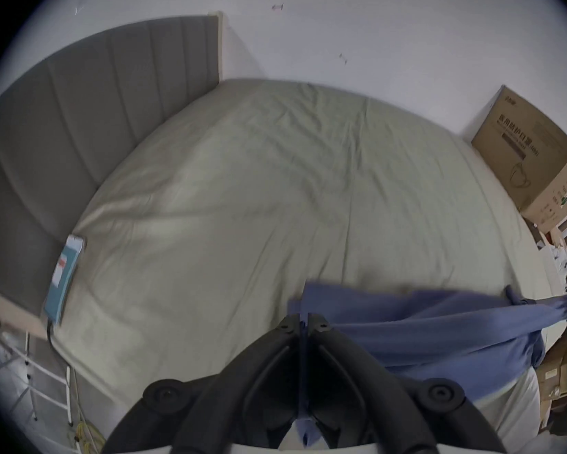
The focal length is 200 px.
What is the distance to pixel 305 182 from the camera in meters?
0.342

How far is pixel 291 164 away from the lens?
37.0 centimetres

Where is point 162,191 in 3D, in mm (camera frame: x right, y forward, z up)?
(-221, 312, 66)

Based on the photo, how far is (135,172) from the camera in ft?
1.133

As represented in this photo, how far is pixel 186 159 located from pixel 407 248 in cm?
45.6

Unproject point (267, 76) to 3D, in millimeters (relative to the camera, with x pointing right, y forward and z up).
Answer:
(-98, 798, 756)

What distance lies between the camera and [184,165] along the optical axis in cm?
35.7

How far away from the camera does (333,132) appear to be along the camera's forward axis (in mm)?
468

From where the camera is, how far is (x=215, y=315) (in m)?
0.201

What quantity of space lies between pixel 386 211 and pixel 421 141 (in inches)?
18.50

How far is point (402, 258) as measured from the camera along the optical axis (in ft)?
0.865

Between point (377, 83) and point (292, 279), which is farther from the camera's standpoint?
point (377, 83)

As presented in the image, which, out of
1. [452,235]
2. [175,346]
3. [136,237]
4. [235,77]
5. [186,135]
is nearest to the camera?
[175,346]

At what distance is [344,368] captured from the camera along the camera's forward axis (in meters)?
0.058

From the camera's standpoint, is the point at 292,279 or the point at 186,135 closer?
the point at 292,279

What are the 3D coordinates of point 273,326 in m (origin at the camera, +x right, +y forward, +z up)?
(-0.013, 0.199, -0.110)

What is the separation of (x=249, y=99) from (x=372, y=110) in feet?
1.545

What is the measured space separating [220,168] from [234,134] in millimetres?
132

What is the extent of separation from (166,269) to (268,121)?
43.7 centimetres

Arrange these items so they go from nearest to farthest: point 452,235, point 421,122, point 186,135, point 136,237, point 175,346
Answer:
point 175,346 → point 136,237 → point 452,235 → point 186,135 → point 421,122

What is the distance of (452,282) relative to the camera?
241mm

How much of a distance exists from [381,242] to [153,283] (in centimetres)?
33.4

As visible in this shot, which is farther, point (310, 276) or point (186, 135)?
point (186, 135)
